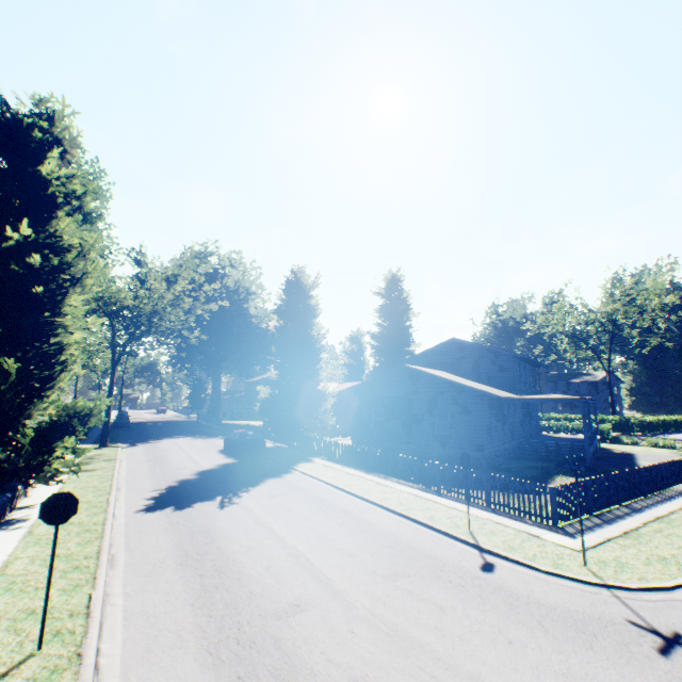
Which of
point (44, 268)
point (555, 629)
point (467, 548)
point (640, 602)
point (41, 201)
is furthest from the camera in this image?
point (41, 201)

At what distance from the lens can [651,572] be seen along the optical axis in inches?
317

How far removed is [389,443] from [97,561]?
63.1 ft

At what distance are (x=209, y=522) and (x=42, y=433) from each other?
7487 millimetres

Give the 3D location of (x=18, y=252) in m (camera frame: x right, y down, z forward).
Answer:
(-10.97, -3.03, 11.61)

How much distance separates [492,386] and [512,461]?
725 cm

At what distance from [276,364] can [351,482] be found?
15.2 metres

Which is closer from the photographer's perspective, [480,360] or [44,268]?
[44,268]

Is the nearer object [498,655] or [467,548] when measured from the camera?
[498,655]

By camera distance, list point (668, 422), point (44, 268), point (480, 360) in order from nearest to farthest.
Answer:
point (44, 268)
point (480, 360)
point (668, 422)

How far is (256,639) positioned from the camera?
5781 millimetres

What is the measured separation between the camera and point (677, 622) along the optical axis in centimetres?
635

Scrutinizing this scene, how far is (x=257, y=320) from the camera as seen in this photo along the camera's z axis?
5834 centimetres

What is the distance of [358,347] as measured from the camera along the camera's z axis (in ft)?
212

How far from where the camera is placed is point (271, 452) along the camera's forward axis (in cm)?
2577

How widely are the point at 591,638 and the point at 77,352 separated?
16726 millimetres

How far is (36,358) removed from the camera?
11.9m

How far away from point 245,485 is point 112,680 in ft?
37.6

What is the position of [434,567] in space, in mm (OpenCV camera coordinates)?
(2296, 5577, 8398)

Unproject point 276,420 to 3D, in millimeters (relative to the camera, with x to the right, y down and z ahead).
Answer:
(-5131, 6319, 27141)

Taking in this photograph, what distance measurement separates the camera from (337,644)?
569cm

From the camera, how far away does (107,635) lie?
5855 mm

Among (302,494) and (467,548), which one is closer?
(467,548)
